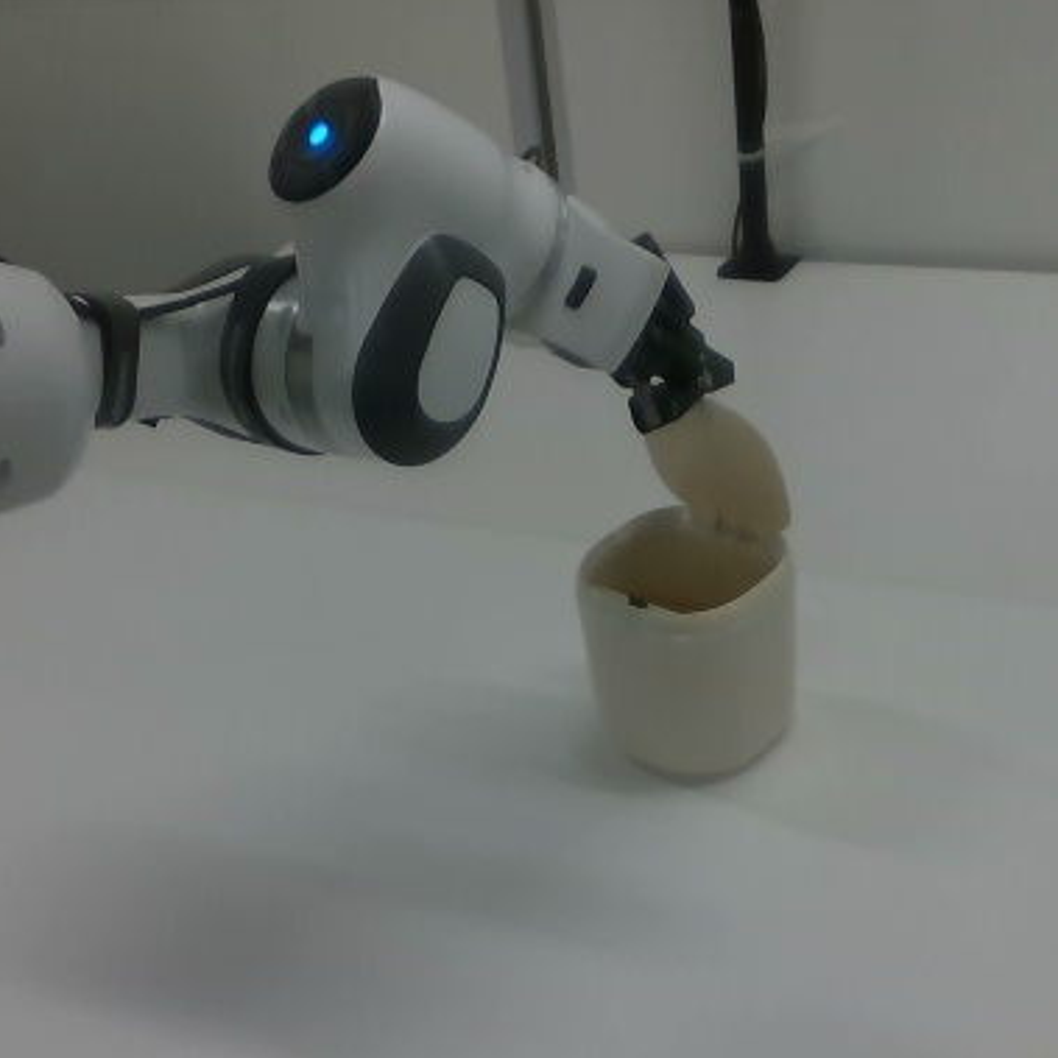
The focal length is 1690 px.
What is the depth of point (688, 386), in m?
1.00
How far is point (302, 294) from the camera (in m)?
0.81
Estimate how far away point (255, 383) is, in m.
0.85
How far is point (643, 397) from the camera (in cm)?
98.1
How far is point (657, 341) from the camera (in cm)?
98.0
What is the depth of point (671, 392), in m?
0.98
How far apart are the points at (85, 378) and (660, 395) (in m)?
0.40
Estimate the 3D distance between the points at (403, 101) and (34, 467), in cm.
26.3
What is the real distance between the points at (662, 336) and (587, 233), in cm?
12.3
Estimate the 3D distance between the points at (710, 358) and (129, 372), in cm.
37.8
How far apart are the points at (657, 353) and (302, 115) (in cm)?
26.8
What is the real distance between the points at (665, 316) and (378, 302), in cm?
25.6
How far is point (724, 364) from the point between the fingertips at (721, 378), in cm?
1.6
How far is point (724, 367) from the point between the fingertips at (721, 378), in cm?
1.8
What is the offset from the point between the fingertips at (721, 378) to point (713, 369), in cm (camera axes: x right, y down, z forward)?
-0.8, -0.2, -2.5
